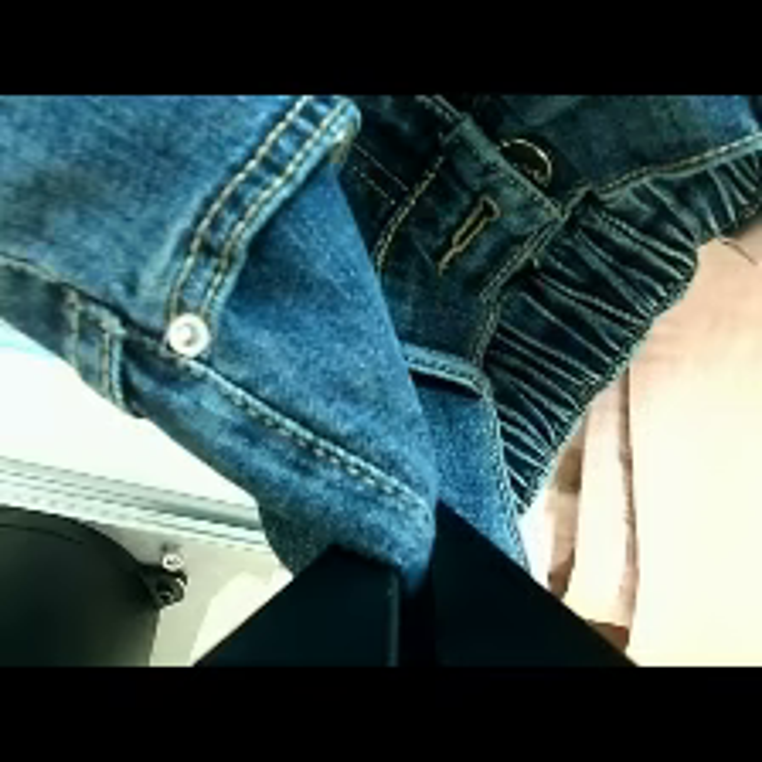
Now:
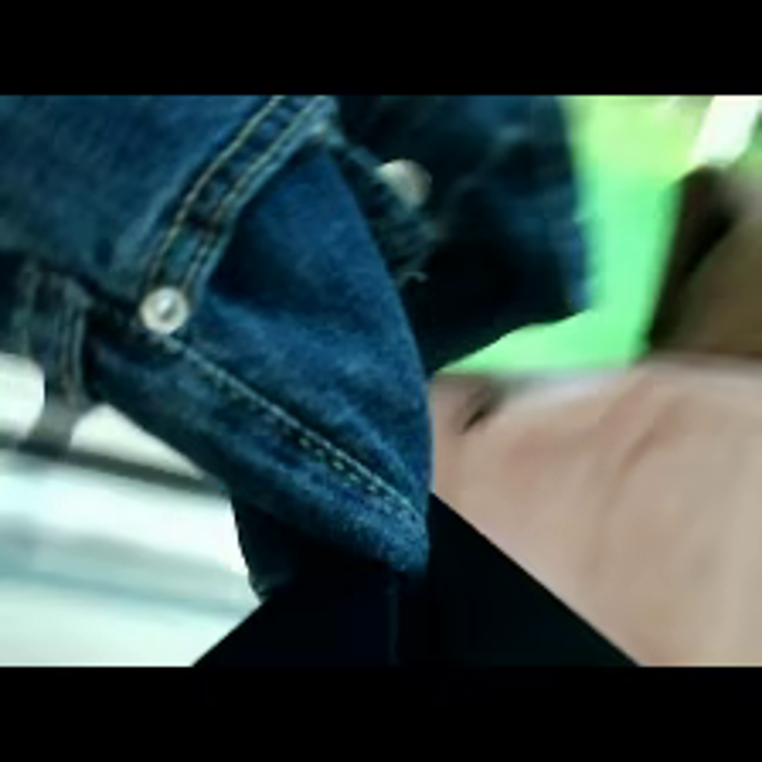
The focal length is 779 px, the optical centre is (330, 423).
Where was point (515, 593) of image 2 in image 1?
on the gripper
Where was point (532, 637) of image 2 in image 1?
on the gripper
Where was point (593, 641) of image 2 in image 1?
on the gripper
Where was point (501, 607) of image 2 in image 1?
on the gripper
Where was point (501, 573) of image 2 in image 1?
on the gripper
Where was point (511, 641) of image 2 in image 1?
on the gripper
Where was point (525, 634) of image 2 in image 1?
on the gripper
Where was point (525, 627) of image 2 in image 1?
on the gripper
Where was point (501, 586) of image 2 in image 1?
on the gripper
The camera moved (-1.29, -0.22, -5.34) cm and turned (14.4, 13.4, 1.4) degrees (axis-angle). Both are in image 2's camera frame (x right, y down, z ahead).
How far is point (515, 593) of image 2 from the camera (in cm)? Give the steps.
In image 1: it moves with the camera, so can't triangulate
Estimated depth: about 11.4 cm
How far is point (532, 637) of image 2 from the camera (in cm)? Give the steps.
In image 1: it moves with the camera, so can't triangulate
Estimated depth: about 10.1 cm
